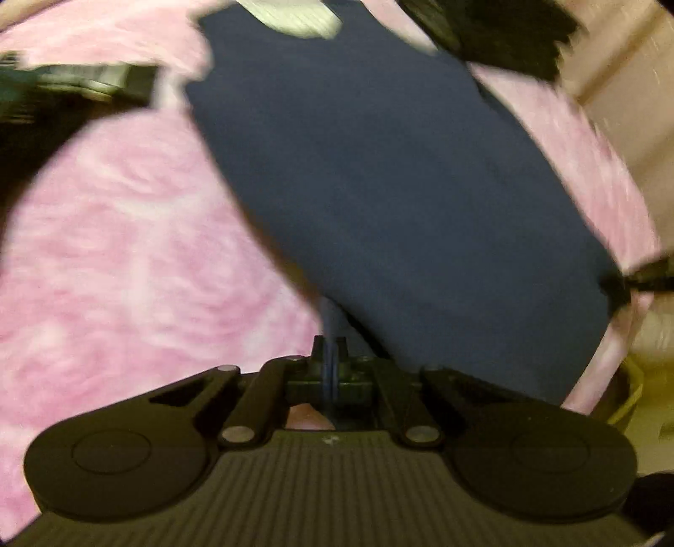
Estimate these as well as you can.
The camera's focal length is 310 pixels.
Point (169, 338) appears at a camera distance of 0.19 m.
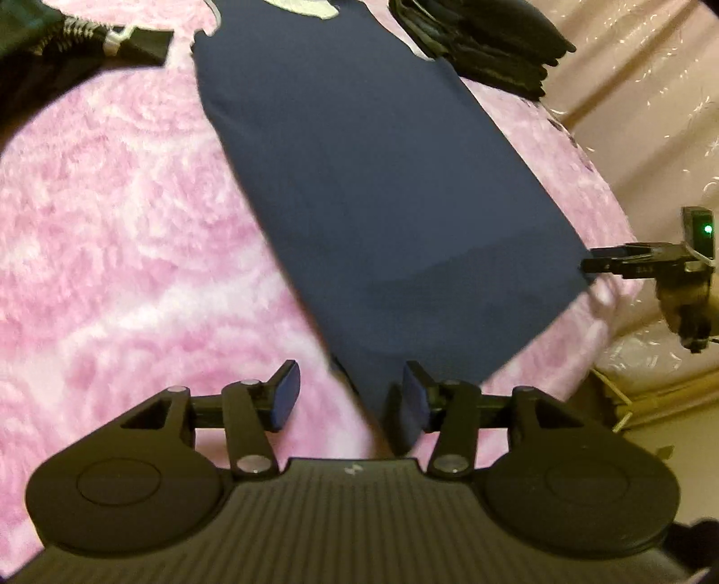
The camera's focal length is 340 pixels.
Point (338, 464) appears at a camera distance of 0.06 m.
